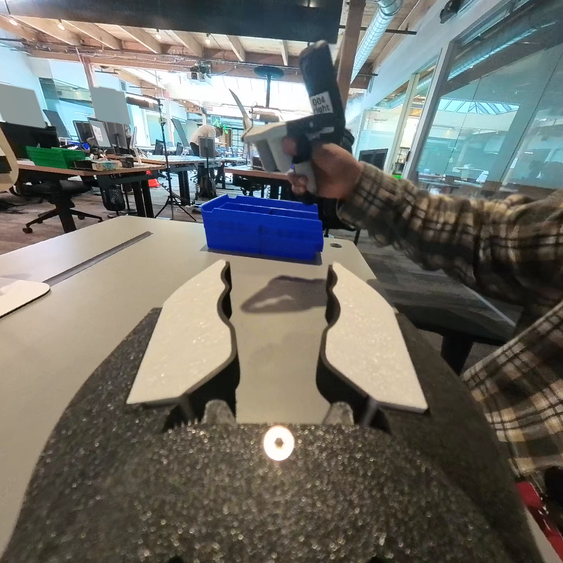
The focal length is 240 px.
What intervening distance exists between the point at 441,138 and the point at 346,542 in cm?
408.9

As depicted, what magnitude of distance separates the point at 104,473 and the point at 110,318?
343 millimetres

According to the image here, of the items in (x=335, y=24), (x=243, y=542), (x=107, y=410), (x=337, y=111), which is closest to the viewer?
(x=243, y=542)

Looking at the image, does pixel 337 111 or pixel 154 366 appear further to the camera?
pixel 337 111

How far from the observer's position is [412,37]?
420.3cm

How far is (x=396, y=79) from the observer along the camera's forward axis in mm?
4612

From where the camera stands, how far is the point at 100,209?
11.327 ft

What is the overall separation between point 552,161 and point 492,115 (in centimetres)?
93.1

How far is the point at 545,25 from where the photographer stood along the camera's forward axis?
184.3cm

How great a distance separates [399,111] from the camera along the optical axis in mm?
4648

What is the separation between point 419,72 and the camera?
12.742 ft

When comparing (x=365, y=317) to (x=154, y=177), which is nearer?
(x=365, y=317)

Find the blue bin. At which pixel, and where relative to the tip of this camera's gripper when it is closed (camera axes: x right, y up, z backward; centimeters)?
(262, 231), offset (-4.4, 10.6, -40.6)

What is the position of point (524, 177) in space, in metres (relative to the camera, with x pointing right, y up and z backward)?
(1.940, 0.831, -1.888)

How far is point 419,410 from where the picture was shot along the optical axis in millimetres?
60

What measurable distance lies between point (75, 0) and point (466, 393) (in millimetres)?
6060

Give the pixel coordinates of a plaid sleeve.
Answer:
(442, 228)

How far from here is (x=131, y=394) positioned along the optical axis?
6.2 centimetres

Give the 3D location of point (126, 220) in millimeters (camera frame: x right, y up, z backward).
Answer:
(-479, 189, -729)

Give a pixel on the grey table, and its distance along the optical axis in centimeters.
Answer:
(91, 304), 34.9 centimeters
